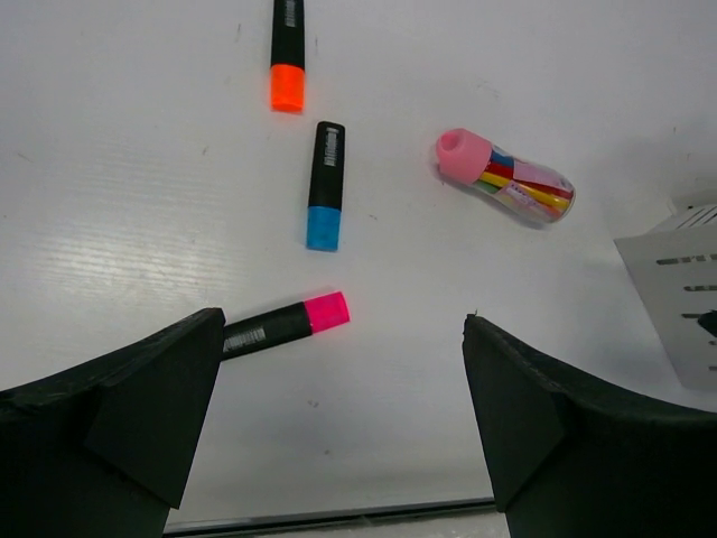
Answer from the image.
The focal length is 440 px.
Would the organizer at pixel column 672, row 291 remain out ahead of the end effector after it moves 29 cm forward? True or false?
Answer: False
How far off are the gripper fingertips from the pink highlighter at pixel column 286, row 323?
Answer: 18.4 cm
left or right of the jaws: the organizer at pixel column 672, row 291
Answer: Right
